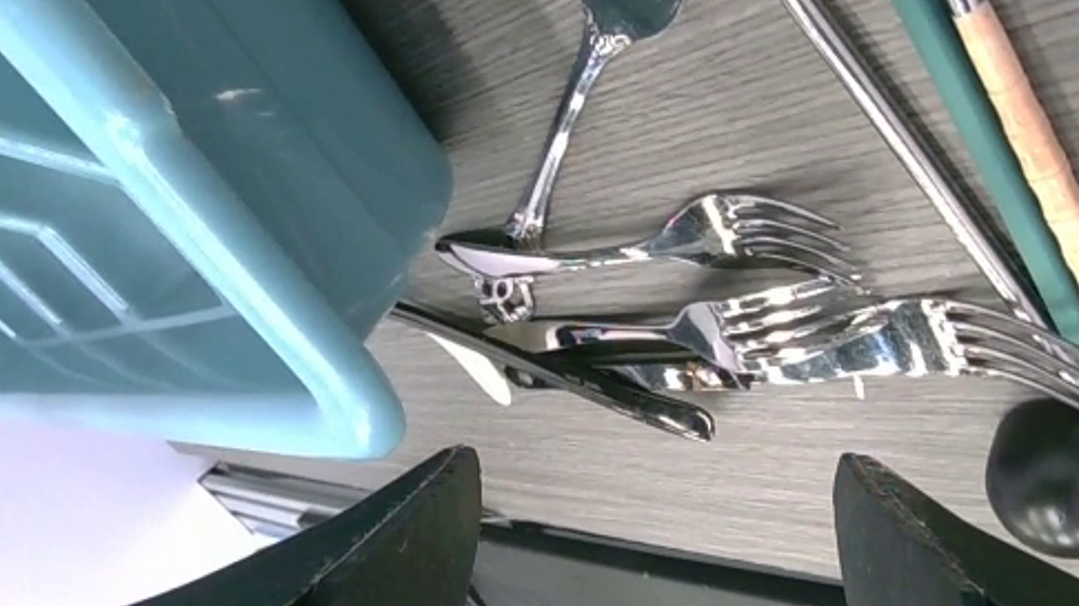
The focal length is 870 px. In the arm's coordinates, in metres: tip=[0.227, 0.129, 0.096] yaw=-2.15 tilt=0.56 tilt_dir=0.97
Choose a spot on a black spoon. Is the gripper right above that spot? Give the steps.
Black spoon: at (1066, 476)
Where the gripper would land: (853, 202)
Error right in the picture ≈ 0.066 m
Error up in the picture ≈ -0.041 m
Picture right, in the arm's axes = (cos(yaw), sin(yaw)) = (cos(-2.15), sin(-2.15)) = (-0.547, -0.837)
Picture up, in the arm's axes = (-sin(yaw), cos(yaw)) = (0.837, -0.547)
Move = error right × picture right + error up × picture up = 0.066 × (-0.547, -0.837) + (-0.041) × (0.837, -0.547) = (-0.070, -0.033) m
New position = tip + move = (0.227, 0.129) + (-0.070, -0.033) = (0.157, 0.096) m
Length of the move = √((-0.070)² + (-0.033)²) = 0.077 m
Lined up (within 0.02 m)? 0.077 ≥ 0.02, so no
